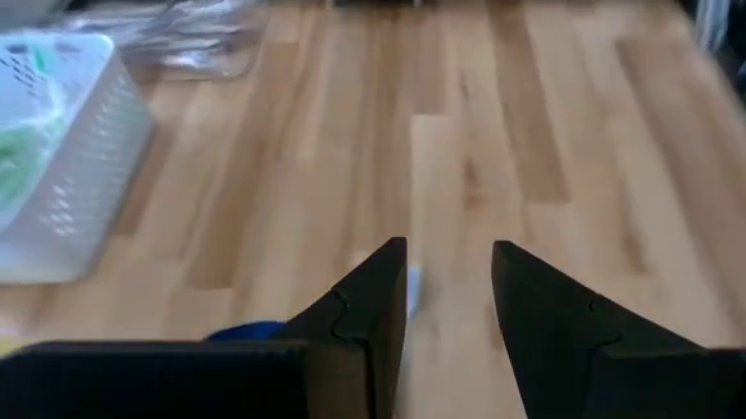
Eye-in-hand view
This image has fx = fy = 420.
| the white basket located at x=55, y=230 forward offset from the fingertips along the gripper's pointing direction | 15.7 centimetres |
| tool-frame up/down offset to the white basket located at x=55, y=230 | down: 6.4 centimetres |
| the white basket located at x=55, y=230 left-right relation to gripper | left |
